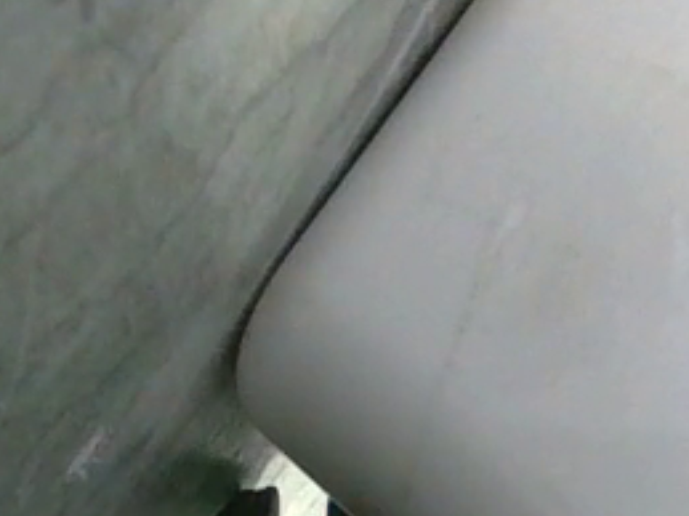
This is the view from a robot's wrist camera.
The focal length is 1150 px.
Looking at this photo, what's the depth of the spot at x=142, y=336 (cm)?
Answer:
8.2 cm
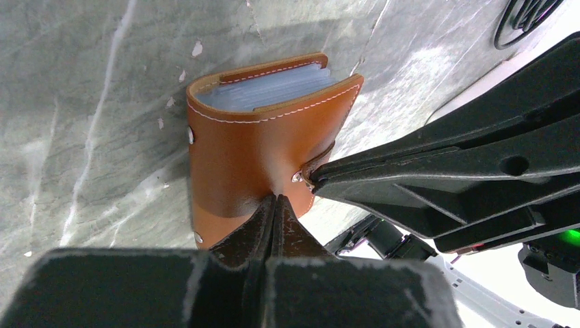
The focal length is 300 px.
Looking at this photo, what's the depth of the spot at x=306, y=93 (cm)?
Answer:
12.1 cm
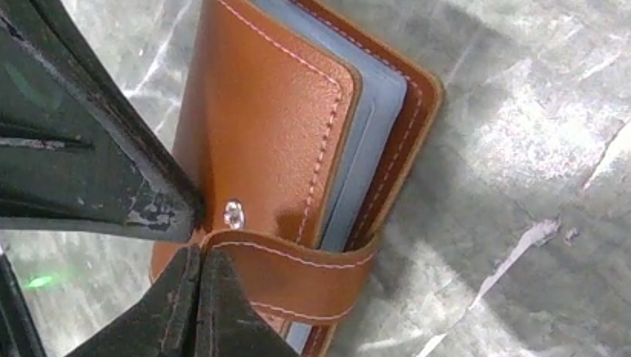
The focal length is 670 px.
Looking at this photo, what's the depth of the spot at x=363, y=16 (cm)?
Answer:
16.5 cm
